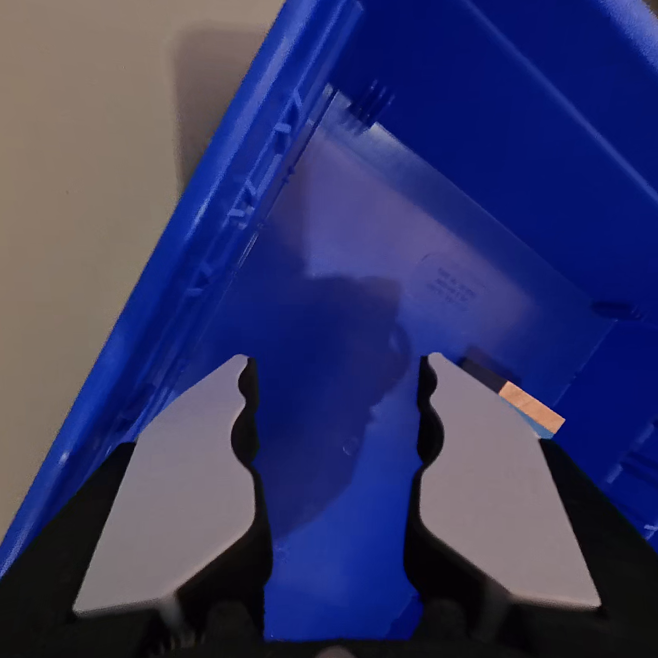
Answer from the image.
Camera distance of the surface at (150, 275)?
A) 8.7 cm
B) 2.2 cm
C) 4.4 cm
A

Estimate the distance between the camera and the blue bin near (572, 99).
A) 5.5 cm
B) 11.8 cm
B

Measure how far the surface at (150, 275) and the surface at (521, 499) are from each other.
A) 8.4 cm
B) 31.0 cm
C) 16.1 cm
A

What's the depth of the surface at (198, 433) in this frame?
A) 9.3 cm
B) 15.6 cm
C) 5.6 cm
A

Is the separation between the surface at (193, 566) and the camera under 4.9 cm?
A) Yes
B) No
B

Is the surface at (299, 57) more remote from the camera than the surface at (521, 499)?
A) No
B) Yes
B

